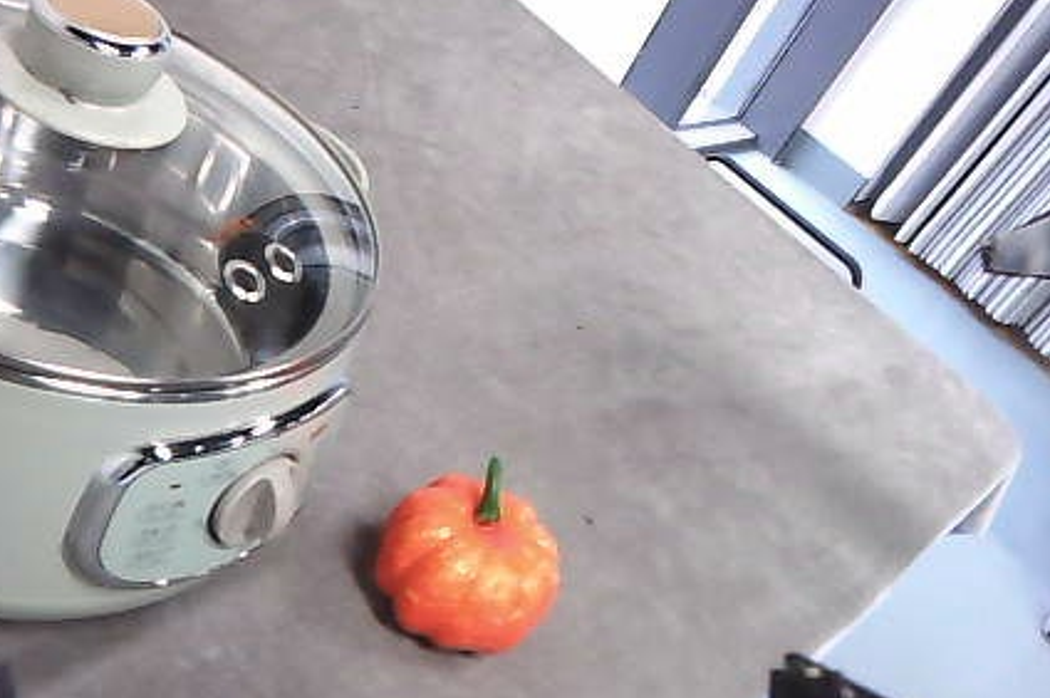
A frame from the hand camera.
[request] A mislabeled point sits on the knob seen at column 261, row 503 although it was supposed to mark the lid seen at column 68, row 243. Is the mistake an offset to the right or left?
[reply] right
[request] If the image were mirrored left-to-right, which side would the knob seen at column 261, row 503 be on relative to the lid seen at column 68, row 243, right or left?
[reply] left
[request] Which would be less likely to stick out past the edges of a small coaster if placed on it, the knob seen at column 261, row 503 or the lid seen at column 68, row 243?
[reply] the knob
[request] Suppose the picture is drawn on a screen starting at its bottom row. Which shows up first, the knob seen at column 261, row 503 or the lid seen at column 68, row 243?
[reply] the knob
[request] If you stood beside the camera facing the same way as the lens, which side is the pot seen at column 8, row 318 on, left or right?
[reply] left
